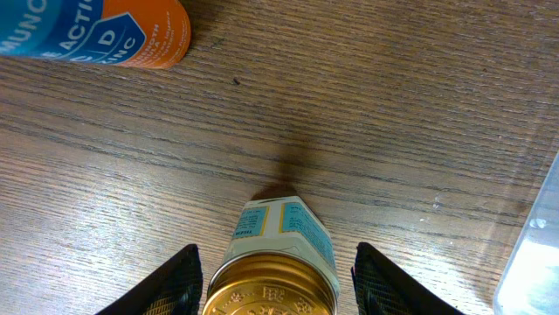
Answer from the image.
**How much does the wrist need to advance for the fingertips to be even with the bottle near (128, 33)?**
0.3in.

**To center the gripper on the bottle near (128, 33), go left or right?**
Left.

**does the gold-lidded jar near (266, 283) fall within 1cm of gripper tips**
No.

